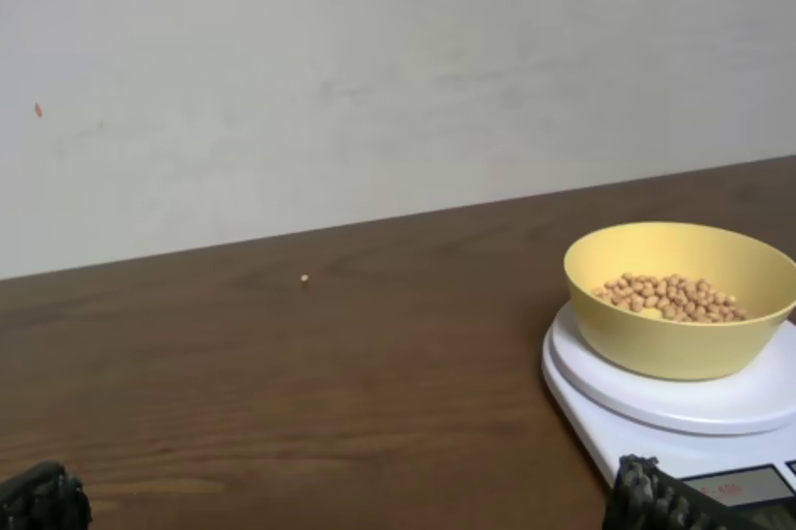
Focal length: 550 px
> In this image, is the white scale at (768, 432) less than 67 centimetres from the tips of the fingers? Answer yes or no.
yes
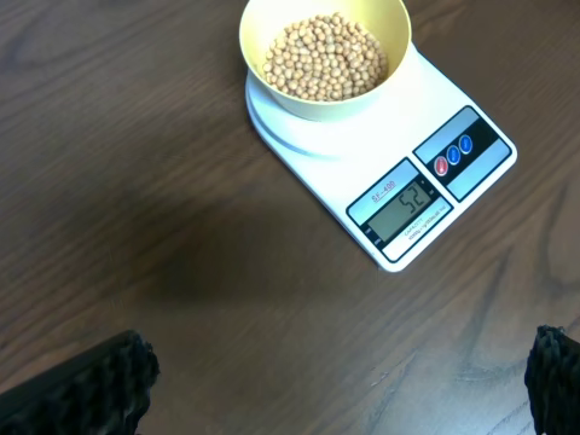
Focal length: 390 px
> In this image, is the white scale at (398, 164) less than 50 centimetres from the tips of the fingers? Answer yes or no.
yes
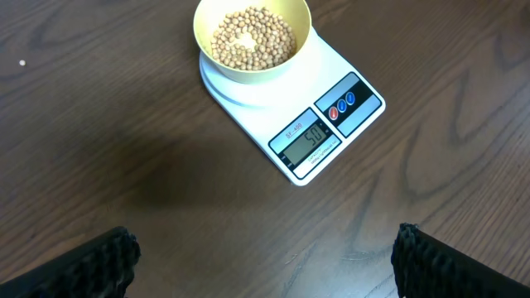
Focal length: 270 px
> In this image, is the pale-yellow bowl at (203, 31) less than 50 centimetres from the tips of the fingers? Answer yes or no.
yes
